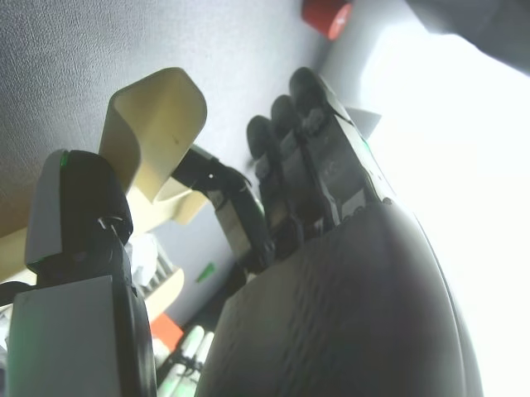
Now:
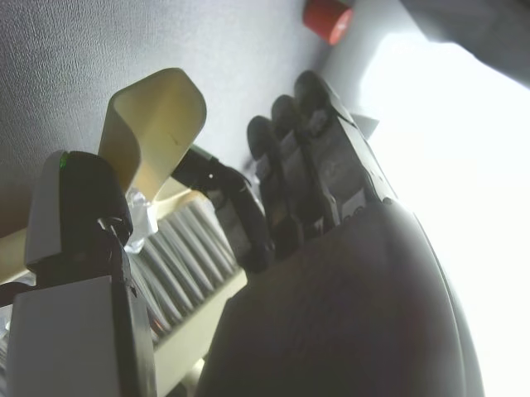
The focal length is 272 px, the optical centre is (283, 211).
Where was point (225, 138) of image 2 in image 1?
[226, 136]
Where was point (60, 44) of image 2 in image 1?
[59, 49]
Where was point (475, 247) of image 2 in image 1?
[481, 241]
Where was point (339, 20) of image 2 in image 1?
[337, 14]
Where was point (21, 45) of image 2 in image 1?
[21, 51]
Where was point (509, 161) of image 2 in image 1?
[514, 153]
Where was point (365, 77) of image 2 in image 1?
[366, 71]
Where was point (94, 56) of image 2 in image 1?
[93, 59]
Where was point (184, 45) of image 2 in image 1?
[181, 45]
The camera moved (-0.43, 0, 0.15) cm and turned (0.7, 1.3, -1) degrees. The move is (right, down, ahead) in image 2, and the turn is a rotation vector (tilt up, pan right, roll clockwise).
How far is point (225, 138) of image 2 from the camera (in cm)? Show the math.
Same point in image 1: (226, 136)
Lens distortion: small
Corrected for the turn = (226, 136) rotated by (-0.7, -1.3, 1) degrees = (221, 138)
Disparity in x = 221 - 225 = -4 px, too small to triangulate
Estimated depth ≈ 26.4 cm
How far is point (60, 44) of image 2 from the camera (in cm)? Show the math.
Same point in image 1: (59, 49)
Lens distortion: too large to triangulate
Estimated depth ≈ 10.9 cm
